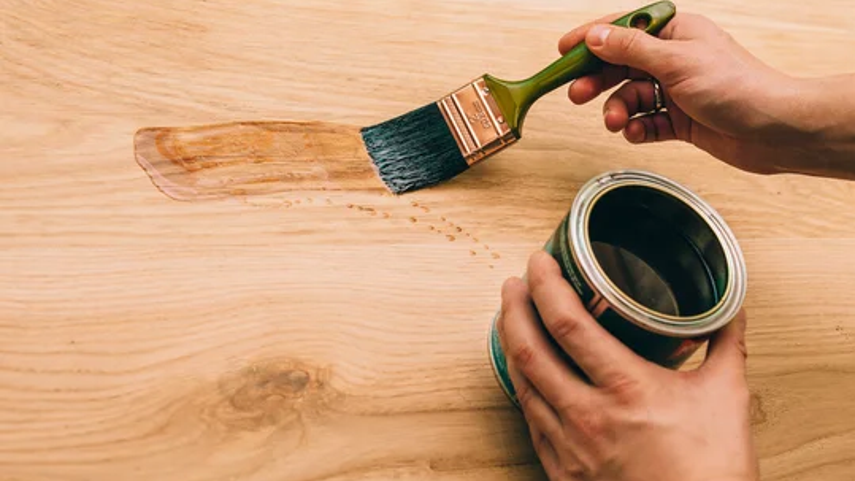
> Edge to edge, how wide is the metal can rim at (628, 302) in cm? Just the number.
10.0
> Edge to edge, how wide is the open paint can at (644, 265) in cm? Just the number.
10.2
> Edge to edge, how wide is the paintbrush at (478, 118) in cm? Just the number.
4.7
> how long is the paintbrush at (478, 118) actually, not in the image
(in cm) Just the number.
21.8
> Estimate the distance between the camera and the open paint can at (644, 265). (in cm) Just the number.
56.6
